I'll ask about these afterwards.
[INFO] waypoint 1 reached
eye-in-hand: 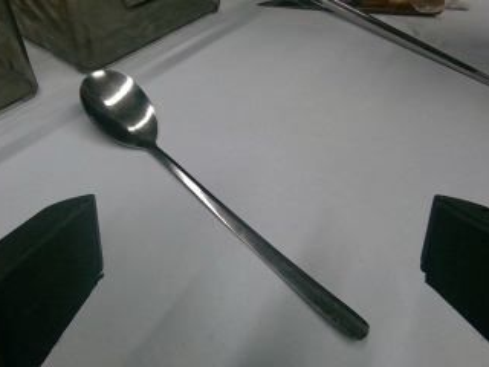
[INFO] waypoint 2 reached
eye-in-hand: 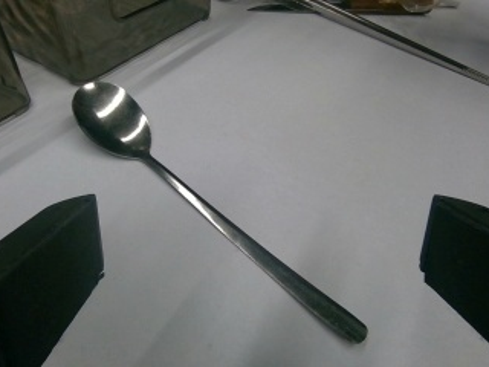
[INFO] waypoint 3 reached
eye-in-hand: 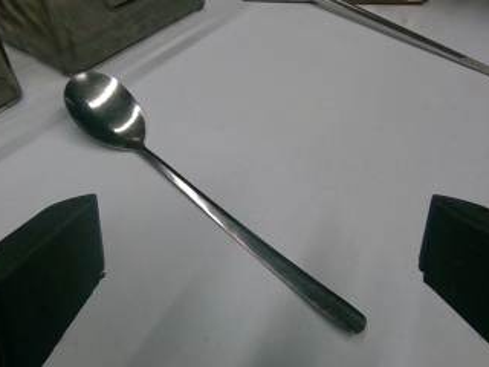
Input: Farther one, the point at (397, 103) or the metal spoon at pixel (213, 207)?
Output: point at (397, 103)
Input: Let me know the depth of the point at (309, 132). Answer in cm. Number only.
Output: 20.6
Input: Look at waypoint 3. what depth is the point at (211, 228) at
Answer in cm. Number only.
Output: 15.3
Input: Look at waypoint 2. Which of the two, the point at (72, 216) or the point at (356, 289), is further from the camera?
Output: point at (356, 289)
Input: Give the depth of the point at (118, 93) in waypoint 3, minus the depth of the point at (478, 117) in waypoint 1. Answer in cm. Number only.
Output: -7.3
